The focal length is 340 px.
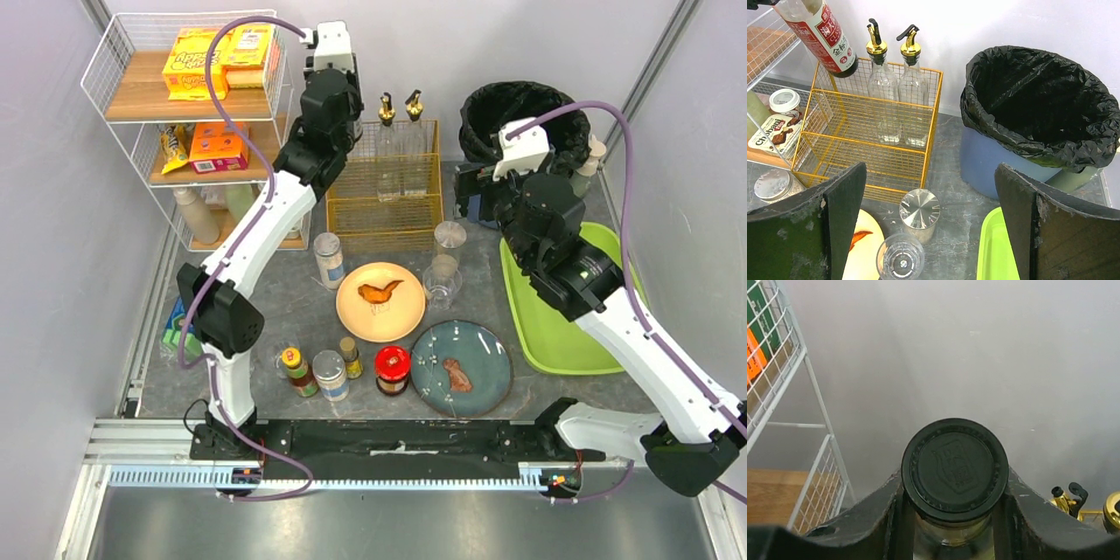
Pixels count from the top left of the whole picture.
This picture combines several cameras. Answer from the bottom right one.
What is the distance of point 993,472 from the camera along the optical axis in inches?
3.95

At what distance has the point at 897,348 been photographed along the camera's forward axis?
15.34 inches

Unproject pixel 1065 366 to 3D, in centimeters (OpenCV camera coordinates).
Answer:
(15.5, -6.3, 38.3)

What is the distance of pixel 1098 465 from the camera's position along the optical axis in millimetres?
504

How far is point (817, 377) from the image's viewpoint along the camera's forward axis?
43.3 centimetres

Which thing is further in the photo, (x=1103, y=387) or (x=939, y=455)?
(x=1103, y=387)

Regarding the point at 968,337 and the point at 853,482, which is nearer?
the point at 968,337

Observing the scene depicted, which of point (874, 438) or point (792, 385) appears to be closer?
point (792, 385)

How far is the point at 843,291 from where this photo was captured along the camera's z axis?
348mm

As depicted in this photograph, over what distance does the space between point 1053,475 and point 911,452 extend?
1.575 feet

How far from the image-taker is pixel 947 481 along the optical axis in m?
0.10

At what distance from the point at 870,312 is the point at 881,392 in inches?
4.40

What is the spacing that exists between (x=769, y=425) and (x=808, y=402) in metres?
0.09

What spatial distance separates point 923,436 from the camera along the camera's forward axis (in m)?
0.11

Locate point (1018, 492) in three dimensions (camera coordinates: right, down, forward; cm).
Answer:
(2.6, 2.2, 10.1)

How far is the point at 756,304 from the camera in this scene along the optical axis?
19.1 centimetres

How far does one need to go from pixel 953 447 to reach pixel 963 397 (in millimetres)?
335
